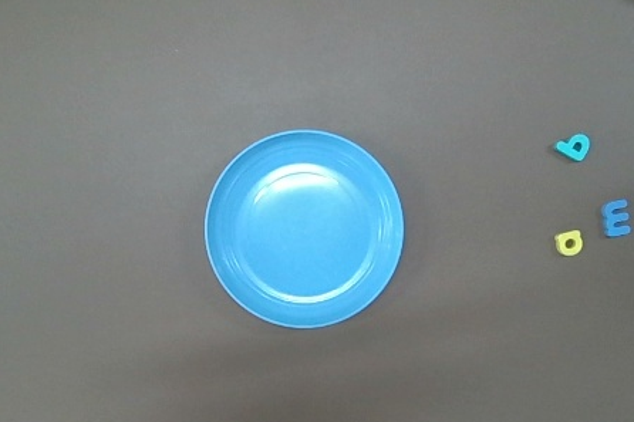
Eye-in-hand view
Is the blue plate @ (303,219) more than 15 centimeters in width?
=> Yes
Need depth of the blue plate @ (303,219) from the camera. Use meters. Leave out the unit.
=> 0.565
